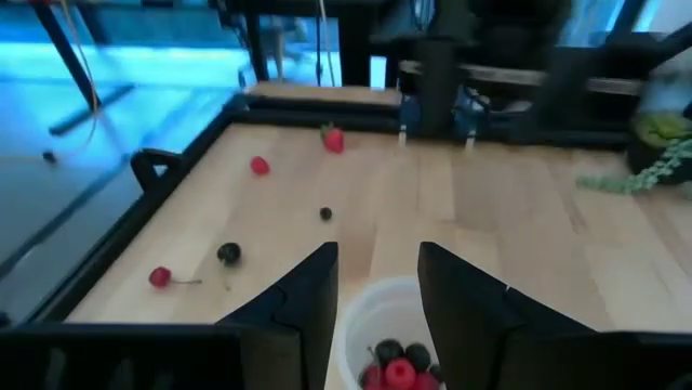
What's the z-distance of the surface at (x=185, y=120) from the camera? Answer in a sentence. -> In camera coordinates, the surface at (x=185, y=120) has a depth of 2.07 m.
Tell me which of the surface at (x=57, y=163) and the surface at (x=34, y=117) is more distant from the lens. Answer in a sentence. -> Of the surface at (x=57, y=163) and the surface at (x=34, y=117), the one with the larger depth is the surface at (x=34, y=117).
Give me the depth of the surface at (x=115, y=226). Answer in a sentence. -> The surface at (x=115, y=226) appears at a camera distance of 0.41 m.
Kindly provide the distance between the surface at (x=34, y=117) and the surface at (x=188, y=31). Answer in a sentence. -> The distance from the surface at (x=34, y=117) to the surface at (x=188, y=31) is 1.26 m.
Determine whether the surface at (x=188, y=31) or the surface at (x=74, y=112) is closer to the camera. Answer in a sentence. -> Comparing how far the surface at (x=188, y=31) and the surface at (x=74, y=112) are from the camera, the nearer is the surface at (x=74, y=112).
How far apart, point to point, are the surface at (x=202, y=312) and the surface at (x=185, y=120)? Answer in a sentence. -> The estimated distance from the surface at (x=185, y=120) to the surface at (x=202, y=312) is 1.99 m.
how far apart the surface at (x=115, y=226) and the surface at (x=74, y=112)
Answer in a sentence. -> The real-world distance between the surface at (x=115, y=226) and the surface at (x=74, y=112) is approximately 2.33 m.
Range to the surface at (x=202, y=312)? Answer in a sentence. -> The z-distance from the camera to the surface at (x=202, y=312) is 0.34 m.
